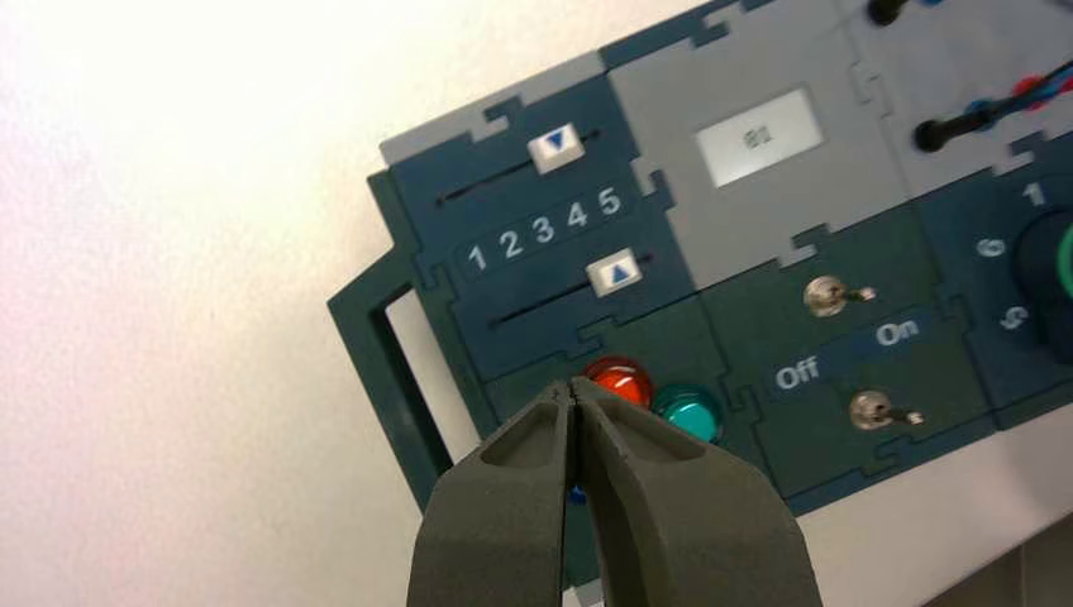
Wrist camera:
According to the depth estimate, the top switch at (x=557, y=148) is 21 centimeters from the camera.
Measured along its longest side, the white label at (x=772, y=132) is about 5 centimeters.
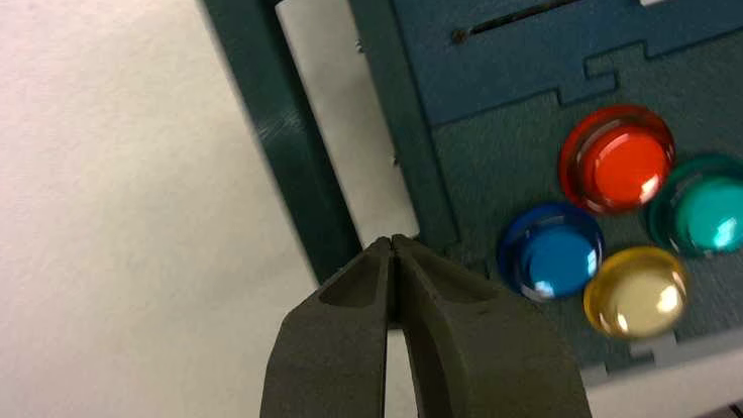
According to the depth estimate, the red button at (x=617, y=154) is 12 centimeters from the camera.
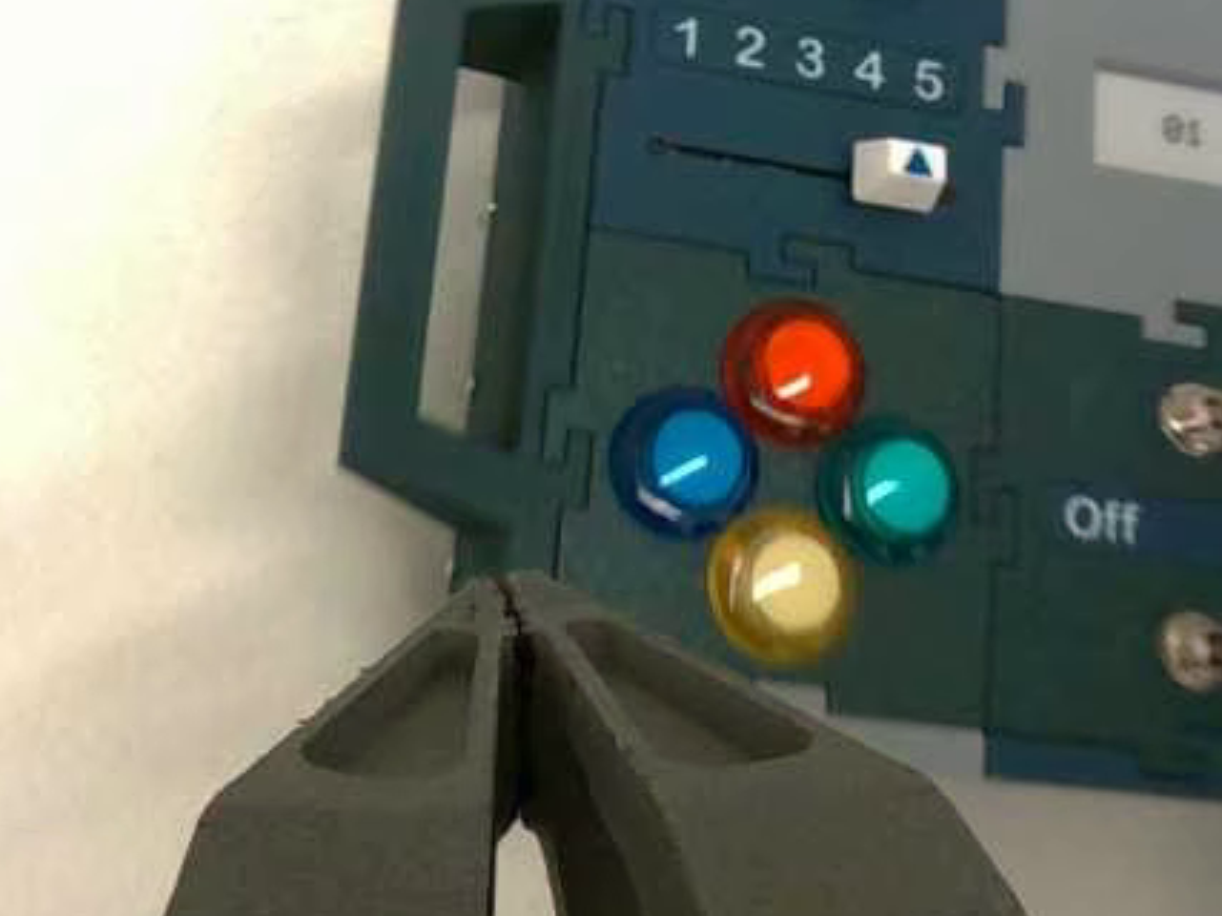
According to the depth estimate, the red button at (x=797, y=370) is 27 centimeters from the camera.
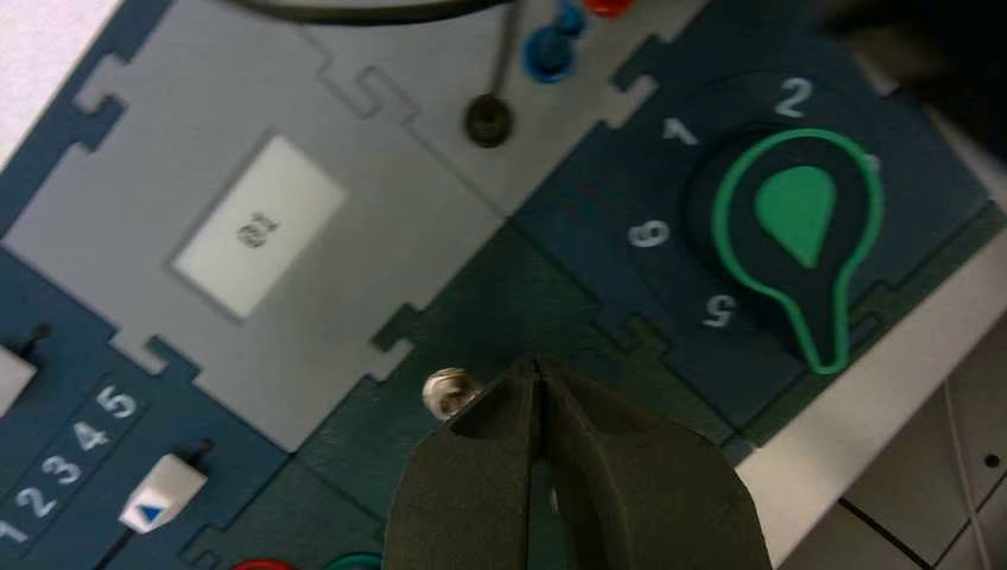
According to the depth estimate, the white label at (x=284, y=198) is 14 centimeters from the camera.
